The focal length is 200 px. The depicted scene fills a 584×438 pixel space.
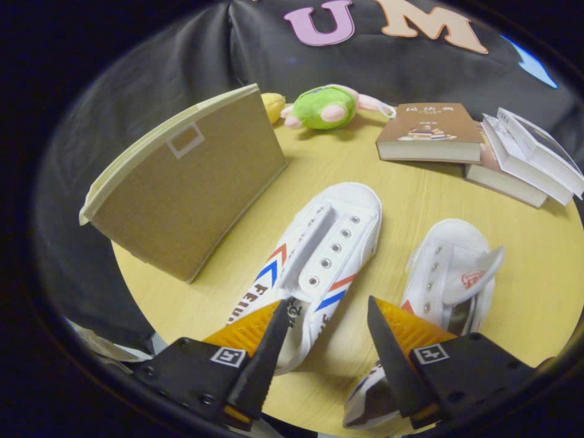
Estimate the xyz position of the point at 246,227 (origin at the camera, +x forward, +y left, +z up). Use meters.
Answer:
(0.293, 0.069, -0.014)

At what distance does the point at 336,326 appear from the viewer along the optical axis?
17.3 centimetres

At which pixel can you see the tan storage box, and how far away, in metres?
(188, 182), 0.205 metres

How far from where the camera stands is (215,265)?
0.267 m

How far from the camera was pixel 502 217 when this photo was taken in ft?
0.515

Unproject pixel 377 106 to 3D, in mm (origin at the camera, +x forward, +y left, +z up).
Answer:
(331, -164, 280)

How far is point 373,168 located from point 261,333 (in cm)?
29.6

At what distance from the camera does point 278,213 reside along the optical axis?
11.58 inches

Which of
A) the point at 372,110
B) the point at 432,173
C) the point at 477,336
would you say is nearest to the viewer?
the point at 477,336

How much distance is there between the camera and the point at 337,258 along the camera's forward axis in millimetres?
156

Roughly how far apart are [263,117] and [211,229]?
0.638ft

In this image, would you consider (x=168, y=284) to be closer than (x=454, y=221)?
No

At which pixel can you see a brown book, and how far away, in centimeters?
[428, 131], 24.0 centimeters

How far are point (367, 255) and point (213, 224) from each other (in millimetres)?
199

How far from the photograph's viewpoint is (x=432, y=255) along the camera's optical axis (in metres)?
0.130

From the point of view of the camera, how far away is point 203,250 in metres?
0.255

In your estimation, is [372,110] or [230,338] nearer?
[230,338]

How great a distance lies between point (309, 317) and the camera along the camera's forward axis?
0.430 ft

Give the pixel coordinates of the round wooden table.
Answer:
(535,274)

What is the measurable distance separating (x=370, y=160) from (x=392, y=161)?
0.038 m
